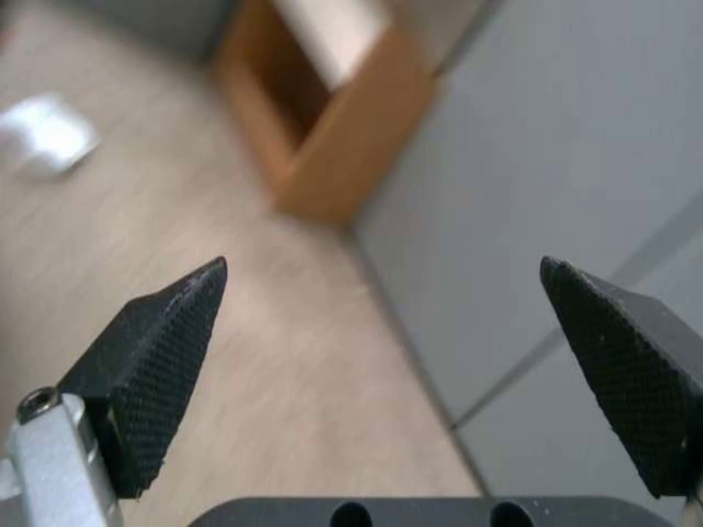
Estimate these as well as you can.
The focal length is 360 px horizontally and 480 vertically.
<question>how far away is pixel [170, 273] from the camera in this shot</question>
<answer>0.487 m.</answer>
